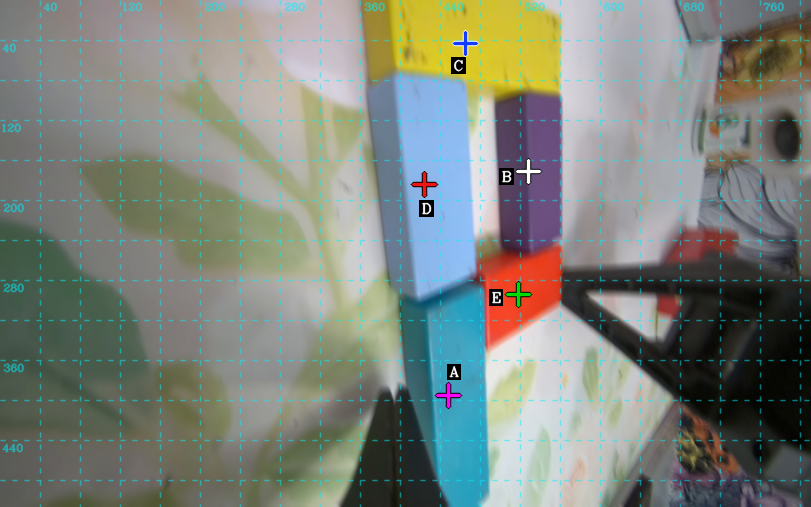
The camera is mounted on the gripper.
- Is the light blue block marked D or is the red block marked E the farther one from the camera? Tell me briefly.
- That would be the red block.
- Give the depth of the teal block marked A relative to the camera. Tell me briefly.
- Approximately 10.2cm.
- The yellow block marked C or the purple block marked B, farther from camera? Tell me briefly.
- The purple block, I'd say.
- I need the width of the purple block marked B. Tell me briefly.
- I'd say 3.0cm.
